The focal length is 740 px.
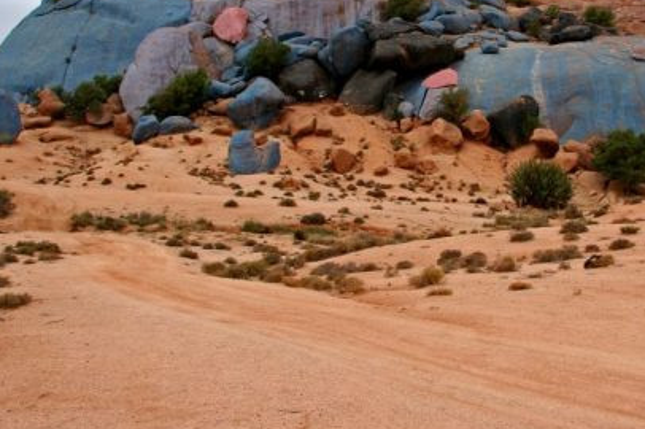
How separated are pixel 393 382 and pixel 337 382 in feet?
1.70

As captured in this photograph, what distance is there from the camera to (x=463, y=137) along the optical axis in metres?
34.8

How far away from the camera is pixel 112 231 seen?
2256 cm

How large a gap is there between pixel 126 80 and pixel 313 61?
33.7 ft

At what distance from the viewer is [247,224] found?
22.0 m

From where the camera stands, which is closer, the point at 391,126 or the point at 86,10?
the point at 391,126

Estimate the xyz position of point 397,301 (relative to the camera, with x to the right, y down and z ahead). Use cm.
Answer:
(116, 131, 1144)

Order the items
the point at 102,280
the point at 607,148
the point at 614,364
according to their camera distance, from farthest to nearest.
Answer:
the point at 607,148 > the point at 102,280 > the point at 614,364

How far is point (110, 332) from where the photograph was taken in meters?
9.11

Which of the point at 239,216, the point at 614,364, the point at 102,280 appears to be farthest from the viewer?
the point at 239,216

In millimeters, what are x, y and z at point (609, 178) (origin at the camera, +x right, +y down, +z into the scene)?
(11573, -1397, 28790)

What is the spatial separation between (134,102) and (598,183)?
24.9 metres

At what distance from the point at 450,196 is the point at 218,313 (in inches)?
809

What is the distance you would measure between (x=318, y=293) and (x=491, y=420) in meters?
6.72

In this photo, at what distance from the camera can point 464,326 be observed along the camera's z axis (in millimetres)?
9593

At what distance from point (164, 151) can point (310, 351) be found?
27375mm

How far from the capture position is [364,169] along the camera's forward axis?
32.9 metres

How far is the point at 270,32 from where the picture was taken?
43970 mm

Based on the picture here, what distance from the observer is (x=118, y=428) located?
5938mm

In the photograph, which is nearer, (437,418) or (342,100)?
(437,418)

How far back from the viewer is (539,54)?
121 ft

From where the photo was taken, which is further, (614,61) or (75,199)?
(614,61)

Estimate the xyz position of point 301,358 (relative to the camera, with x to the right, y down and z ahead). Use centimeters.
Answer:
(-19, 144, 784)
